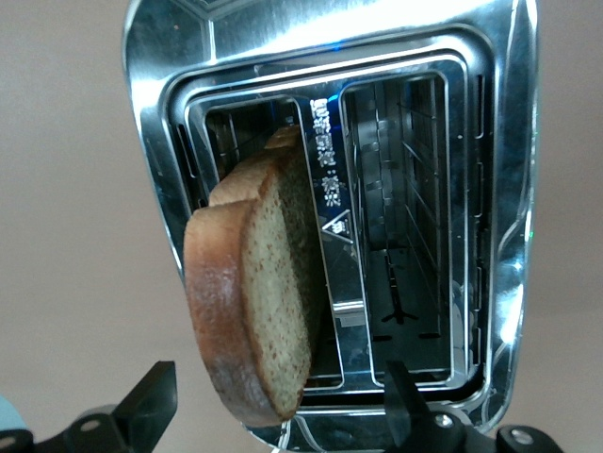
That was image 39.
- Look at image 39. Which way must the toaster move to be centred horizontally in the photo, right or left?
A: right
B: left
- B
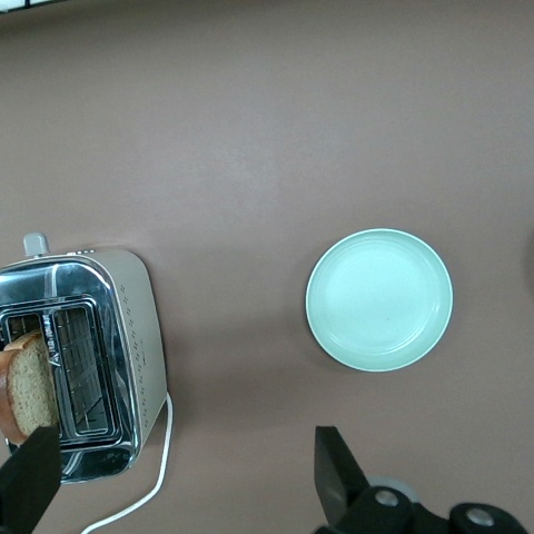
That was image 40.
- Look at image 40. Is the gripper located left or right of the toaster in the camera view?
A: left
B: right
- B
